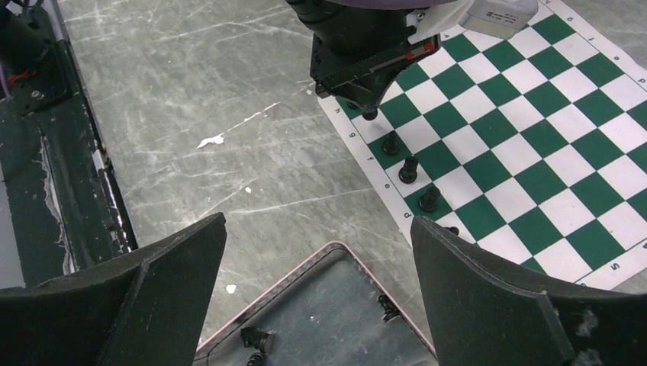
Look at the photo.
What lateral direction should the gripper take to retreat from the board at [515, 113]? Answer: left
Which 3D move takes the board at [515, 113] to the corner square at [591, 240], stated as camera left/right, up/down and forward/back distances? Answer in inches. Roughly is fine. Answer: right by 2 inches / down by 5 inches / back by 2 inches
